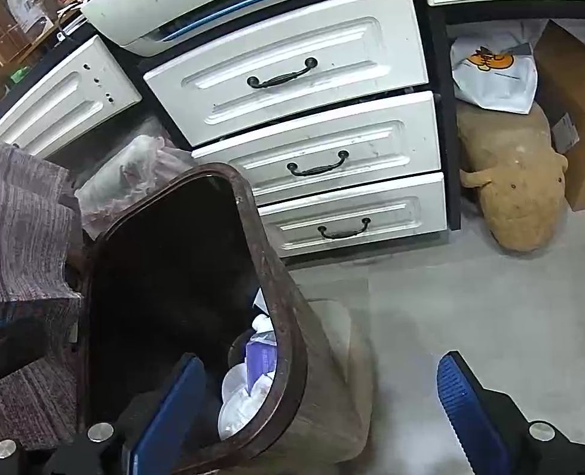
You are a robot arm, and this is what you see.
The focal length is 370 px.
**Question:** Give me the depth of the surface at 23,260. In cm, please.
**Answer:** about 27.9 centimeters

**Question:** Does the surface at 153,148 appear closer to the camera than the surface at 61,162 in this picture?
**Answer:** yes

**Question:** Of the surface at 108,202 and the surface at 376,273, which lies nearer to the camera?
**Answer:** the surface at 108,202

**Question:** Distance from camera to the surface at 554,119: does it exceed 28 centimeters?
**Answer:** yes

